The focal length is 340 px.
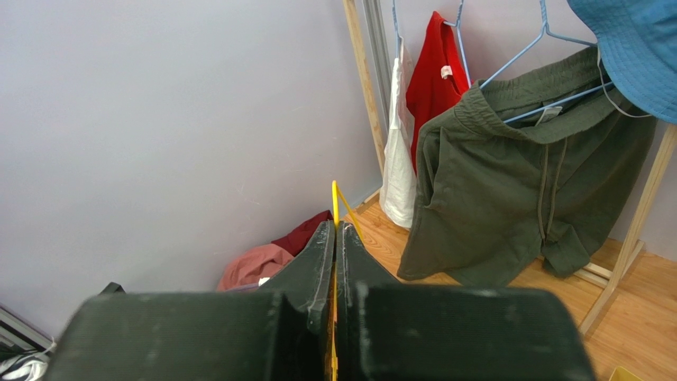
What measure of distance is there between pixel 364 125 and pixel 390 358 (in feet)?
3.379

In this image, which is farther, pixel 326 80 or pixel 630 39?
pixel 326 80

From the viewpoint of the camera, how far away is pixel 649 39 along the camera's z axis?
0.398 m

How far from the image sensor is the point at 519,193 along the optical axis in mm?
595

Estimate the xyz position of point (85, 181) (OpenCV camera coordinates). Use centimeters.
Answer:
(-47.3, -1.5, 64.5)

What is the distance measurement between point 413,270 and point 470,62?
0.483m

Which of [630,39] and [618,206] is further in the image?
[618,206]

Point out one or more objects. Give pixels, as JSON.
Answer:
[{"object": "taut yellow cable", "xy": [335, 197]}]

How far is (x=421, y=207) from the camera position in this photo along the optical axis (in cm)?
61.2

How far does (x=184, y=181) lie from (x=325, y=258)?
74.1cm

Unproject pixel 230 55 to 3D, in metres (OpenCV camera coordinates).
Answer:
(-0.222, -0.287, 0.730)

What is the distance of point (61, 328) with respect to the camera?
2.319 ft

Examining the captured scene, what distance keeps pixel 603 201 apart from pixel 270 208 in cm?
74.1

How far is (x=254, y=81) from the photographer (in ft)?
2.562

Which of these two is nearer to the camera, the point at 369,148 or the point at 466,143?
the point at 466,143

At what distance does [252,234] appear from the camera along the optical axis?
92.1 cm

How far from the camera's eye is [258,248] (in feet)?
2.936

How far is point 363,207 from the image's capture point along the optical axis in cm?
102.7
